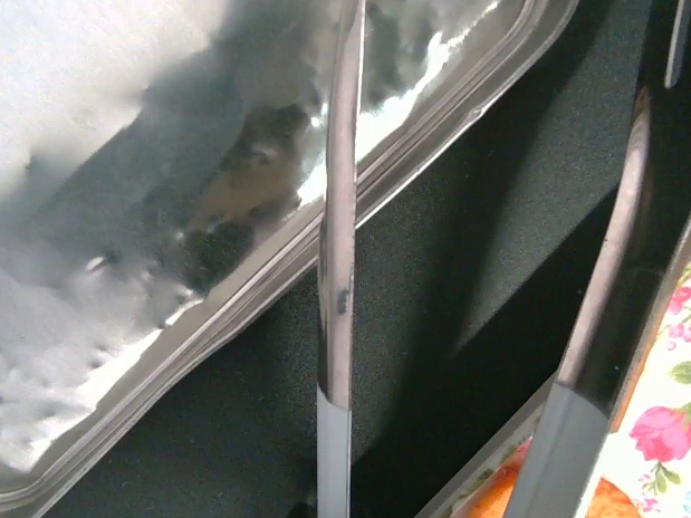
### Distance of the spot at pixel (x=496, y=402) relative to the spot at pixel (x=317, y=248)?
a. 54 millimetres
b. 26 millimetres
a

### How far does the spot at pixel (x=343, y=121) sit from the spot at pixel (x=439, y=418)?
a. 108 millimetres
b. 69 millimetres
c. 43 millimetres
b

### Guess how far the spot at pixel (x=439, y=418) is from the lens.
a. 111 millimetres
b. 234 millimetres
a

### How far does the spot at pixel (x=463, y=88) sit from the spot at pixel (x=618, y=38)?
a. 13 millimetres
b. 8 millimetres
c. 35 millimetres
d. 21 millimetres
c

